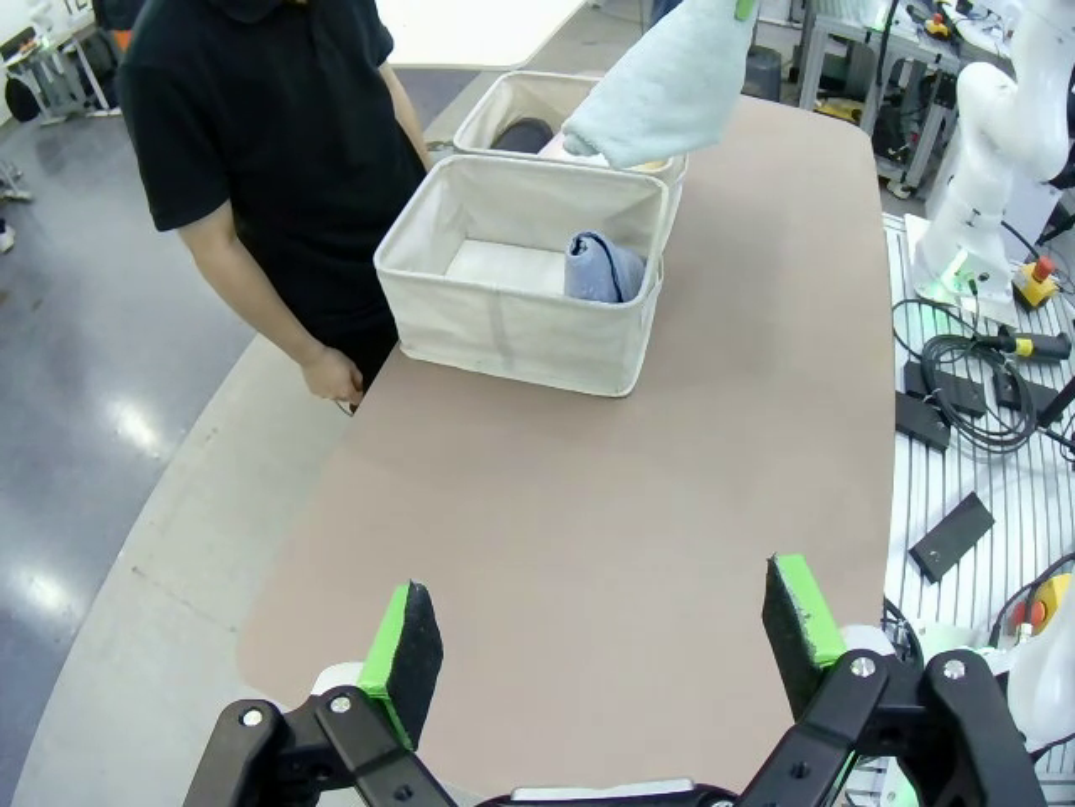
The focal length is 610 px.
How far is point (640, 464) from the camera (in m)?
0.616
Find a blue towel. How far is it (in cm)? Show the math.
Pixel: (607, 273)
Endpoints: (601, 301), (608, 241)
Apparent size = √((608 - 601)² + (301 - 241)²) = 60 px
True size ≈ 5.8 cm
Distance = focal length × true size / apparent size = 610 × 5.8 / 60 = 59.0 cm
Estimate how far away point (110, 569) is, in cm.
147.8
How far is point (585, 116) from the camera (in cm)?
43.4
